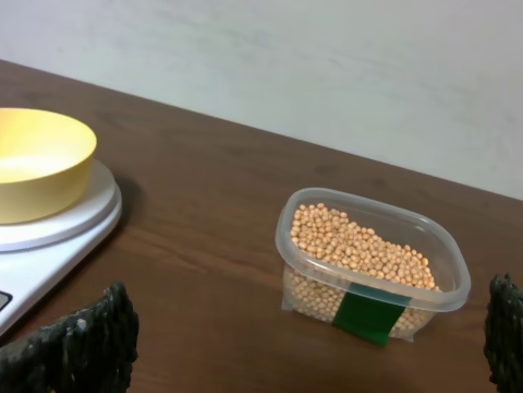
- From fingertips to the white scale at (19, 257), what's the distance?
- 267 millimetres
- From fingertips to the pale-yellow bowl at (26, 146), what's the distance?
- 333 millimetres
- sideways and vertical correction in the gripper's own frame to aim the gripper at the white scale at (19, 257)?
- left: 212 millimetres and down: 78 millimetres
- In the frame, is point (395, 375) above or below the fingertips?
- below
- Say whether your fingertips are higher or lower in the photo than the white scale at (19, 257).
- lower
